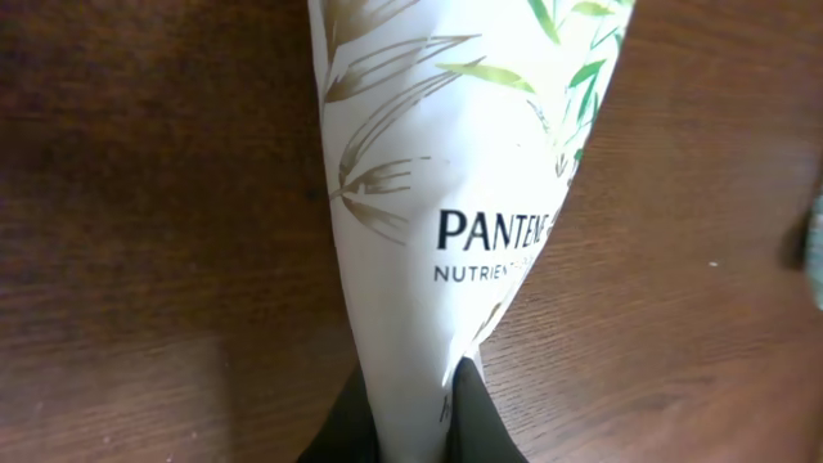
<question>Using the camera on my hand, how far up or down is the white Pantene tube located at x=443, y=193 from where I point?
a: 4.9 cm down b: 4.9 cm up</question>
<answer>b</answer>
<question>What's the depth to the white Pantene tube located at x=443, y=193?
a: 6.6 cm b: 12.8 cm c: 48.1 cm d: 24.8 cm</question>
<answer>a</answer>
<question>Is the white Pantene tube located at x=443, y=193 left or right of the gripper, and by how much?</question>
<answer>0.6 cm right</answer>
